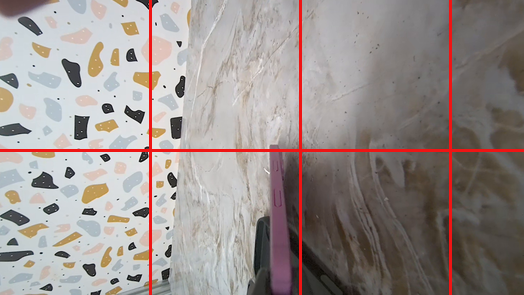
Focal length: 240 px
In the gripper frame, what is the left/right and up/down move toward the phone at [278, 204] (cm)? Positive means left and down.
[-0.1, -1.1]

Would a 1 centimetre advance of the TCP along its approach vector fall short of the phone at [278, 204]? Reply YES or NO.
YES

